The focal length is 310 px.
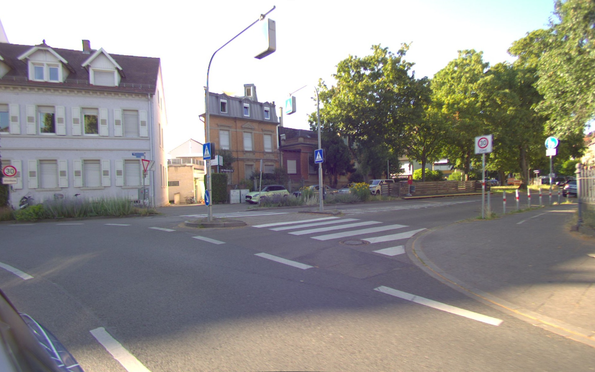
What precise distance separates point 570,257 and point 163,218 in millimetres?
15021

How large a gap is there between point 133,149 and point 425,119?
77.1 ft

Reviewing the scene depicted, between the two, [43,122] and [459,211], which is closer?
[459,211]

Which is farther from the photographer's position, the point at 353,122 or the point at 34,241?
the point at 353,122

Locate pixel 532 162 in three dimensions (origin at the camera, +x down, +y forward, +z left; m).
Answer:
(-3.51, 49.76, -38.53)

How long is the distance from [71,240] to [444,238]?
10.3 m

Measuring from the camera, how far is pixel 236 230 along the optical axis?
994 cm

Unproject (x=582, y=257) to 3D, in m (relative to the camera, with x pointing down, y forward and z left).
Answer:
(1.24, 5.42, -5.07)

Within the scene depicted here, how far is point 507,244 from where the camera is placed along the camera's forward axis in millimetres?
6847

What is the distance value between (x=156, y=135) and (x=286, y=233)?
2018cm

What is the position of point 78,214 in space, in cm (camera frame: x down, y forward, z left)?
(146, 1571, 1090)

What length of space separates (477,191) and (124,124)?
32.7m

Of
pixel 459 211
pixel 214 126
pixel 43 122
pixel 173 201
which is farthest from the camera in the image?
pixel 173 201

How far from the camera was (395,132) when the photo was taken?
982 inches

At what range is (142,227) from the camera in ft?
36.8

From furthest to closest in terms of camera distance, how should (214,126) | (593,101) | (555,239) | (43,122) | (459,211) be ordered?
(214,126)
(43,122)
(459,211)
(593,101)
(555,239)

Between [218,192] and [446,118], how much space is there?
20.2 metres

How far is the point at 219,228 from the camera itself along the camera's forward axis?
1037cm

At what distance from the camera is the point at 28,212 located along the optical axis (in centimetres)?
1516

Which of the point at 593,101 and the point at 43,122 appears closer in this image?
the point at 593,101

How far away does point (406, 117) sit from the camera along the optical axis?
20926 millimetres

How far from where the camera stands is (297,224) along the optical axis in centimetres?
1116

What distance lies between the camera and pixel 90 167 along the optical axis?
2203cm
